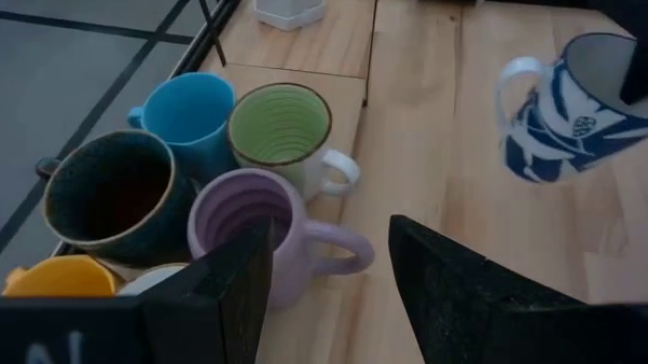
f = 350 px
Along the approach axis only, how far from the fingertips to the purple mug at (249, 195)?
a: 0.555 metres
b: 0.299 metres
c: 1.032 metres
d: 0.161 metres
Answer: d
Q: how far are the fingertips from the blue mug at (575, 125)?
a: 0.244 metres
b: 0.430 metres
Answer: a
I need to line up with the green mug at (279, 120). How far sideways?
a: right: 0.034 metres
b: left: 0.034 metres
Answer: b
